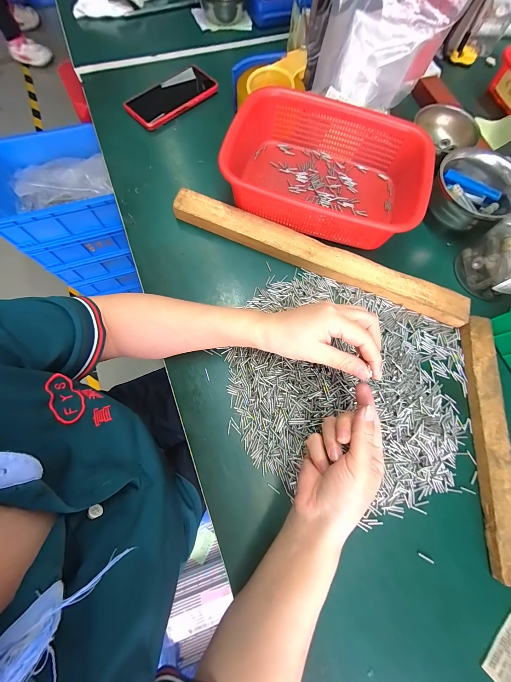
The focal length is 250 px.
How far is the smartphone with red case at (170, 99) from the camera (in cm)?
45.9
